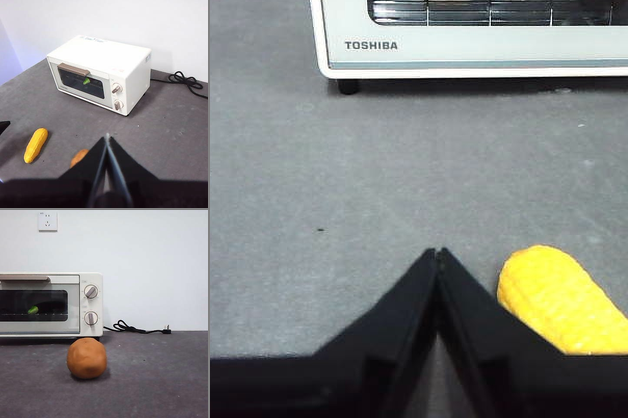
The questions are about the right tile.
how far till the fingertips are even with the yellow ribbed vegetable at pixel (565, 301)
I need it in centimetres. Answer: 6.1 centimetres
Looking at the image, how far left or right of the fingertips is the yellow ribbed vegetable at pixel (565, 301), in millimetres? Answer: right 53 millimetres
